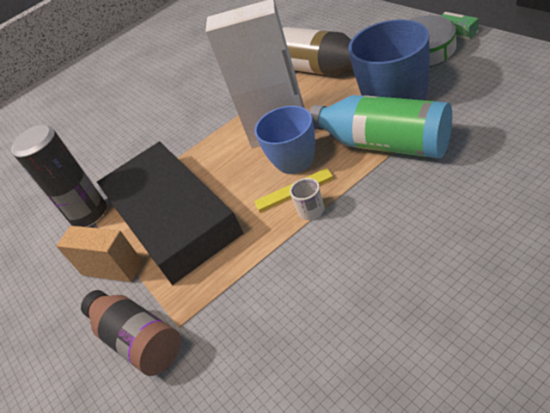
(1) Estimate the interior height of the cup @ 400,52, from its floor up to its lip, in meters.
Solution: 0.077 m
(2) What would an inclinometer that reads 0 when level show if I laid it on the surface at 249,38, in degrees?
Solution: 90 deg
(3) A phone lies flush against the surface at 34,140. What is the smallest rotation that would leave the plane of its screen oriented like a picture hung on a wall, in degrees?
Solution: 89 deg
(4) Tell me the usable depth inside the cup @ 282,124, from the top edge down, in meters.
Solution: 0.055 m
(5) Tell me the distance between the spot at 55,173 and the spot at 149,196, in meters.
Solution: 0.111 m
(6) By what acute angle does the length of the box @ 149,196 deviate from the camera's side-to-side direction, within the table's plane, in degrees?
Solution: 55 deg
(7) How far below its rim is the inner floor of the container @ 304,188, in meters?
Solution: 0.031 m
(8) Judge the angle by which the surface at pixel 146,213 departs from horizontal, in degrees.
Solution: 0 deg
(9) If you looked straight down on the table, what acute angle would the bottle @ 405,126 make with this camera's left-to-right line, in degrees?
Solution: 28 deg
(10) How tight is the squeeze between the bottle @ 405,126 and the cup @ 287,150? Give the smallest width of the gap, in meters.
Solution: 0.005 m
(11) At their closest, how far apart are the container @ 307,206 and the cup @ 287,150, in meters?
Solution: 0.040 m
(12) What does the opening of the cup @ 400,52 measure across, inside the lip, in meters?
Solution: 0.089 m
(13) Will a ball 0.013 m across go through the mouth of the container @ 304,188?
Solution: yes
